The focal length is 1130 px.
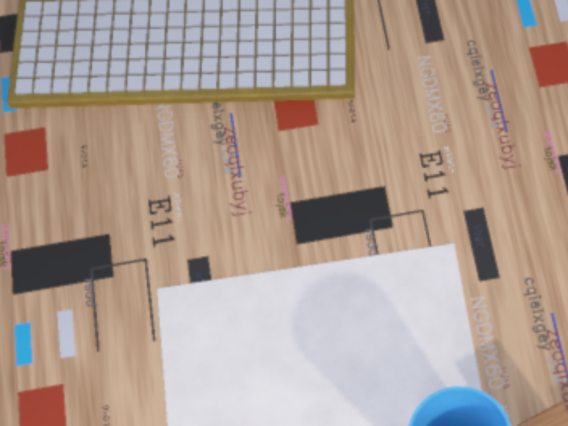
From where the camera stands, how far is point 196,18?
1225 millimetres

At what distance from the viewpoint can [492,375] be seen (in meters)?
1.048

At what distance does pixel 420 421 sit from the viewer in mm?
952

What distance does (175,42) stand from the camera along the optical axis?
4.000 feet

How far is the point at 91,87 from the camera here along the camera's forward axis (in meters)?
1.204

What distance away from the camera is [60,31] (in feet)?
4.056

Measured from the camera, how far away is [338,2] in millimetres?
1215

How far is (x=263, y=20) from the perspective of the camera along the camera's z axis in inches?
47.86
